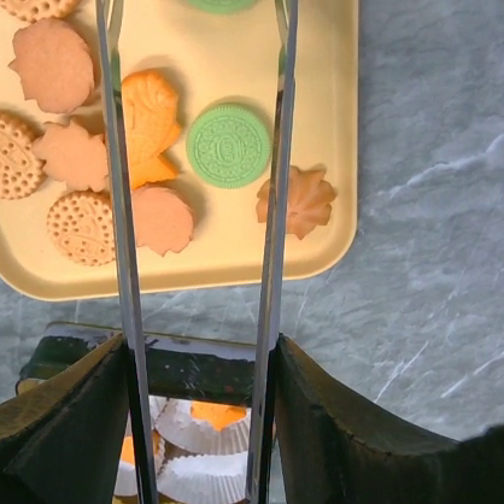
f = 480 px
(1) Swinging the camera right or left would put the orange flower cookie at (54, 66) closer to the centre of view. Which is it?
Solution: Left.
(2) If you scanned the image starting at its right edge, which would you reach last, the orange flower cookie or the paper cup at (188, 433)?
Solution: The orange flower cookie.
